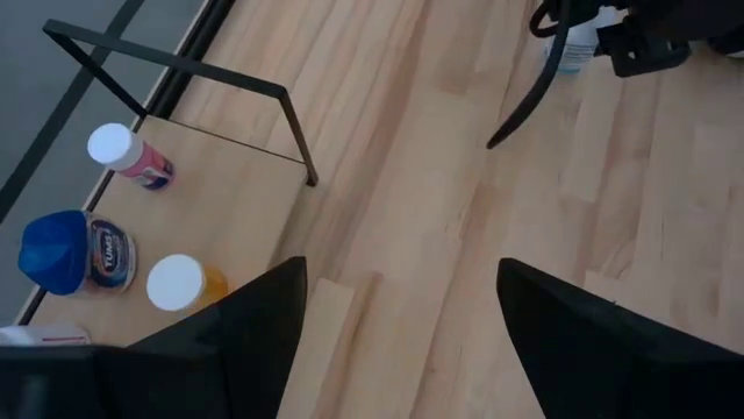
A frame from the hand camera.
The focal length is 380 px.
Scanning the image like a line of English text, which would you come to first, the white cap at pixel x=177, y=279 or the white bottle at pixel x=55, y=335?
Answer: The white bottle
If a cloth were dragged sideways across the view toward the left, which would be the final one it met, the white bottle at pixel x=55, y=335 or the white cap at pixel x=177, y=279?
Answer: The white bottle
